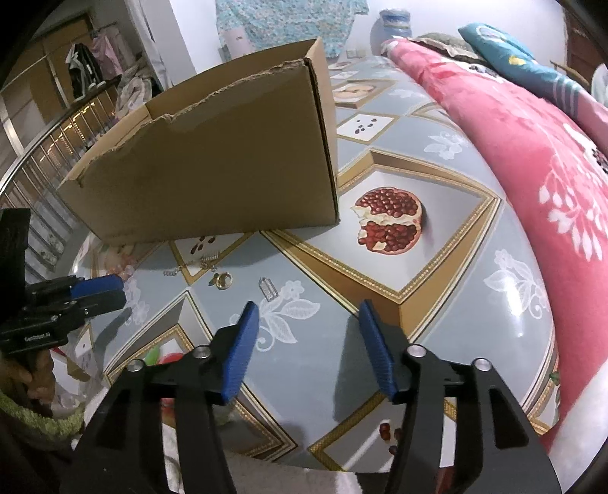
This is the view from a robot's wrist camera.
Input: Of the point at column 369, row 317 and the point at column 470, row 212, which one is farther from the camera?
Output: The point at column 470, row 212
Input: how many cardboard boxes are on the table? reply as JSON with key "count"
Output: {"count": 1}
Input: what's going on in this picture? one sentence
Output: A gripper with blue fingertips faces a table with a glossy patterned cover, where small metal items lie near an open brown box and another gripper is held at the left.
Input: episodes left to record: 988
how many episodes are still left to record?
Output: 988 episodes
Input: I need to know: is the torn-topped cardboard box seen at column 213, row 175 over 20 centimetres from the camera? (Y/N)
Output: N
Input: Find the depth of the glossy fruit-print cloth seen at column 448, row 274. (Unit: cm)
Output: 11.7 centimetres
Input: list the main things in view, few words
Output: cardboard box, fruit-print table cover, thin chain, paper clip, pink blanket, grippers
